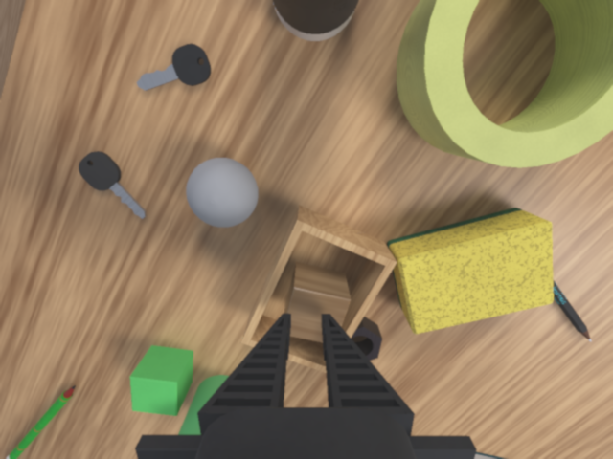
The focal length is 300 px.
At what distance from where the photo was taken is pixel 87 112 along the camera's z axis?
0.191 m

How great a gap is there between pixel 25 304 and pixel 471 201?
1.154 feet

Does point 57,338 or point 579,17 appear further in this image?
point 57,338

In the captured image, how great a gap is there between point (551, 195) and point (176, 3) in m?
0.267

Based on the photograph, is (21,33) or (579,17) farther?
(21,33)

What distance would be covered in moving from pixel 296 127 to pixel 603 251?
9.47 inches

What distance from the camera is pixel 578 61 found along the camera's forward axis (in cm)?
16.1

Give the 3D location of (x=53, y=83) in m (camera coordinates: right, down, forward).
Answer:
(-0.157, -0.090, 0.186)

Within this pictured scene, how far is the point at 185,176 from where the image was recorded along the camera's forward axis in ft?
0.671

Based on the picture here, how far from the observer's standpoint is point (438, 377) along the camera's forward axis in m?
0.263

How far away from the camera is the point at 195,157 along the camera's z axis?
0.200m

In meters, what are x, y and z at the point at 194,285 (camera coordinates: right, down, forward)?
(-0.087, 0.044, 0.234)

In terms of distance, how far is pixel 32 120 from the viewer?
193mm

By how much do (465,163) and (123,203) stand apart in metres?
0.237

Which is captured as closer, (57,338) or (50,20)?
(50,20)

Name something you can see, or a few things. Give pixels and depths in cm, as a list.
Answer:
- tray [326,257]: 22.1 cm
- key [107,178]: 20.2 cm
- sponge [474,270]: 19.0 cm
- cube [315,299]: 19.0 cm
- ball [222,192]: 16.6 cm
- nut [373,334]: 22.7 cm

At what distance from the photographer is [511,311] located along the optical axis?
200mm

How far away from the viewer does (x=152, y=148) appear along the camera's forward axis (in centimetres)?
19.9
